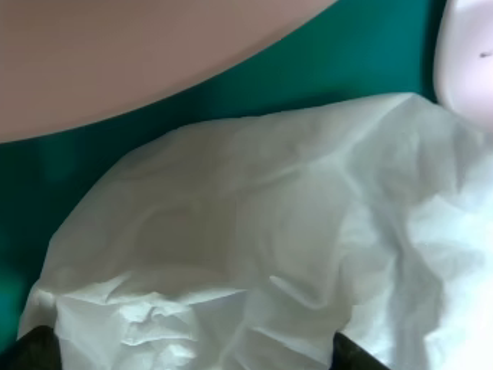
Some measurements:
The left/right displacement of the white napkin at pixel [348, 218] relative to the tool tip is 3.0 cm to the right.
